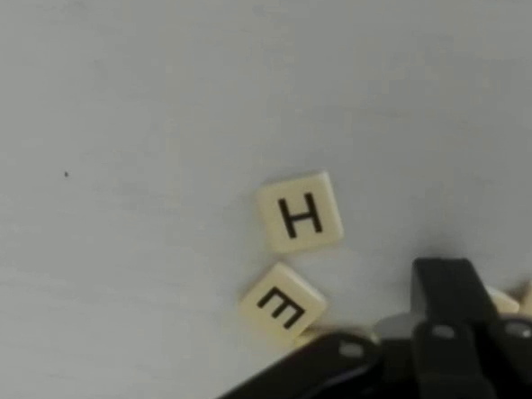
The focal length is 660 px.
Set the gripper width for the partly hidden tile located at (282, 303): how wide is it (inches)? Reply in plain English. A grasp on the partly hidden tile located at (282, 303) requires a jaw opening of about 0.7 inches.
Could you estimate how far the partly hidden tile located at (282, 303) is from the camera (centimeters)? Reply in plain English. The partly hidden tile located at (282, 303) appears at a camera distance of 18.1 centimeters.
